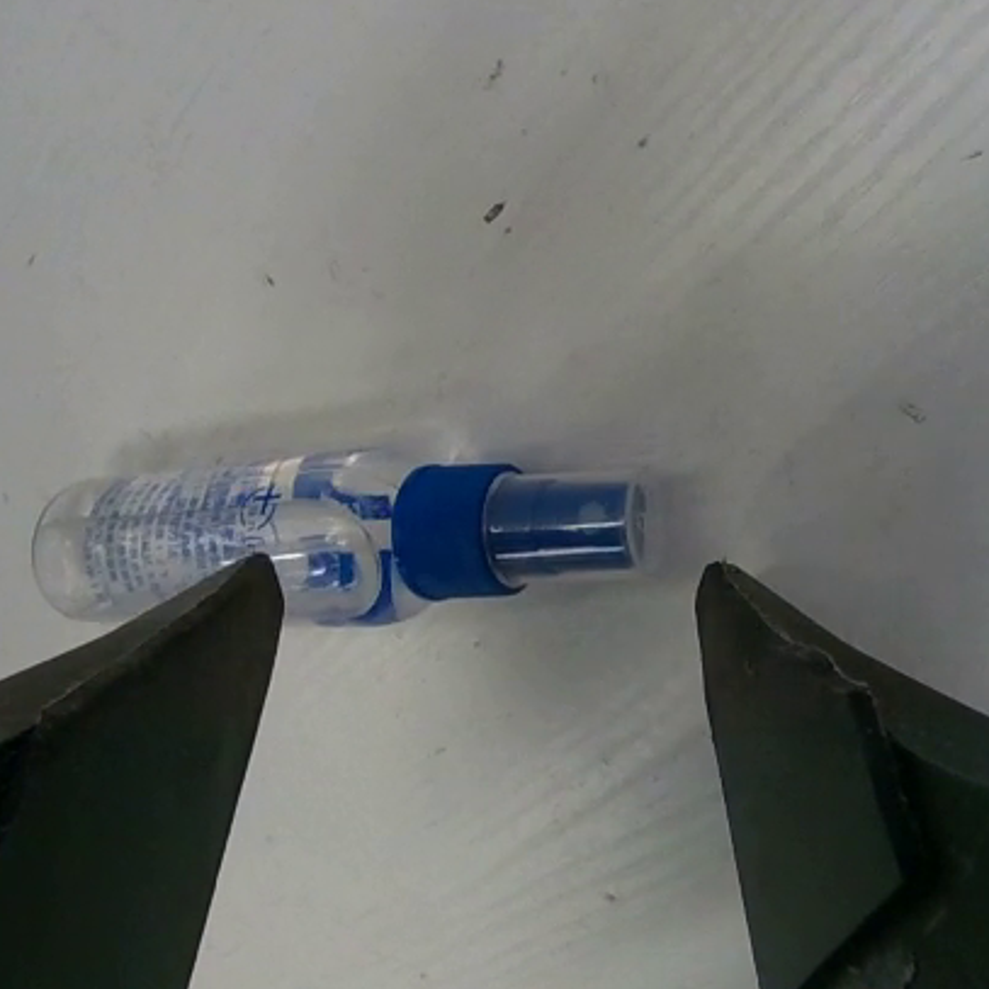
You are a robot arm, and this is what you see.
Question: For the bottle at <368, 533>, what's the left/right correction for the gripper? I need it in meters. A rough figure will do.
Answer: left: 0.02

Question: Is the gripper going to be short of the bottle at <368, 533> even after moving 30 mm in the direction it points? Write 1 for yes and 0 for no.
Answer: 0

